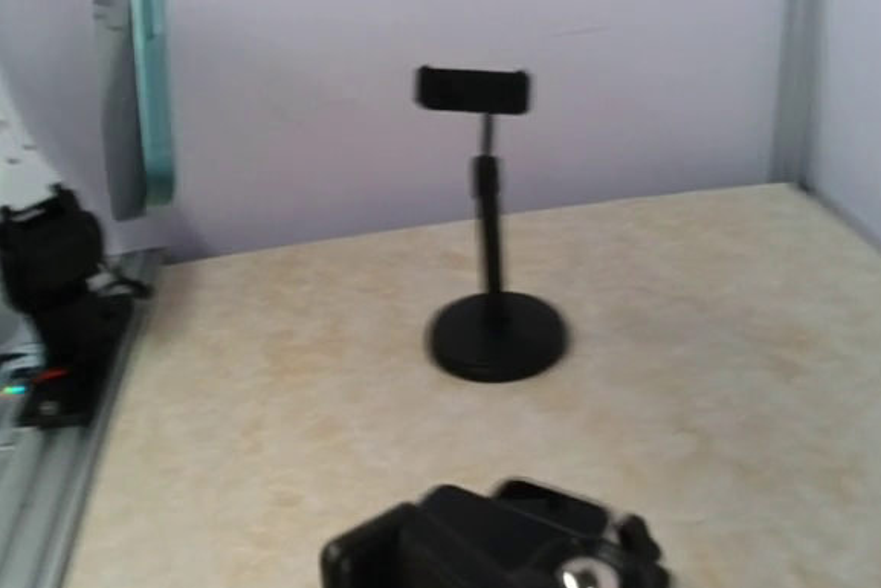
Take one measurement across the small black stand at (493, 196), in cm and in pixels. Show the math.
Real size ≈ 22.0 cm
Opposite edges: (489, 72), (499, 381)
Size in the image = √((499 − 489)² + (381 − 72)²) = 309 px
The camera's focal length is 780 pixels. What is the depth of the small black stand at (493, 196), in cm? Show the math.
Depth = focal length × real size / size in the image = 780 × 22.0 / 309 = 55.5 cm
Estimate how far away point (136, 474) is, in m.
0.529
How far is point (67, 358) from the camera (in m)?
0.631
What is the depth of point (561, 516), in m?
0.421
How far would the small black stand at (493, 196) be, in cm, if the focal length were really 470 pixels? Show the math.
Depth = focal length × real size / size in the image = 470 × 22.0 / 309 = 33.5 cm
